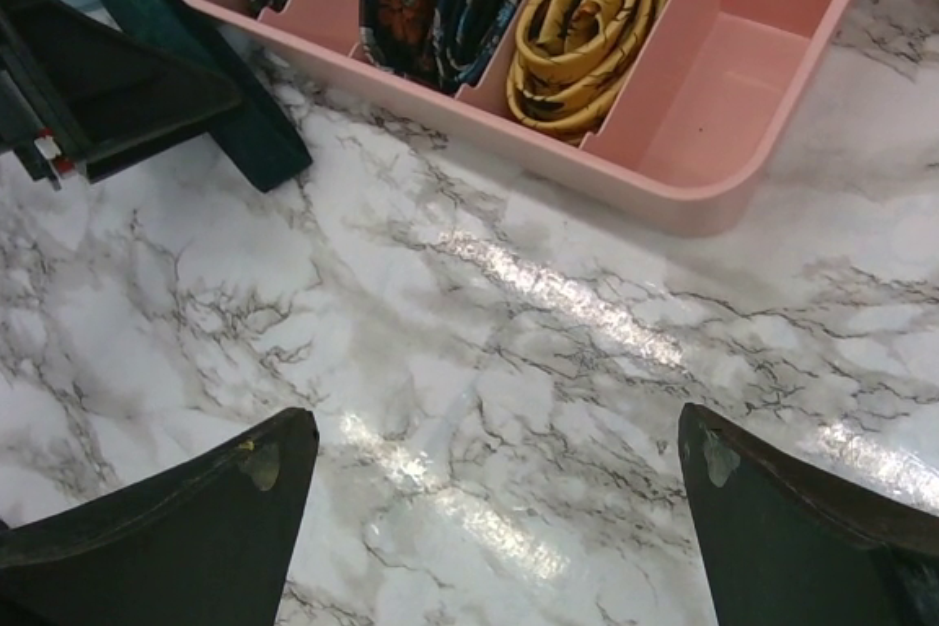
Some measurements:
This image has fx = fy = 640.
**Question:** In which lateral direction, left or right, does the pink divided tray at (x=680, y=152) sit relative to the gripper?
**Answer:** Pretty sure it's right.

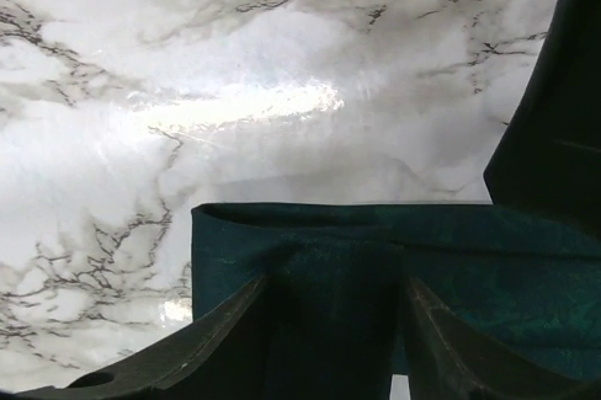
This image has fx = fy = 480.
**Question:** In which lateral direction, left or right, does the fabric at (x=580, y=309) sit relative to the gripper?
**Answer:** Pretty sure it's right.

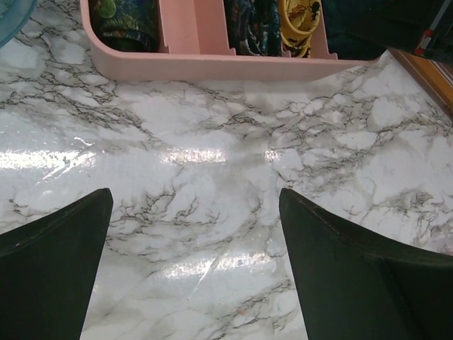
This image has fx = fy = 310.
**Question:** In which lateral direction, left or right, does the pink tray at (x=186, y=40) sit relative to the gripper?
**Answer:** Pretty sure it's left.

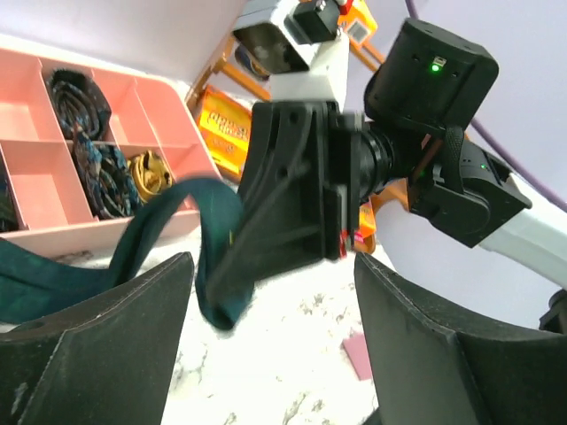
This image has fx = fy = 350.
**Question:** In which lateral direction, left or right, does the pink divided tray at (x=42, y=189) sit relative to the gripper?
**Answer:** Pretty sure it's left.

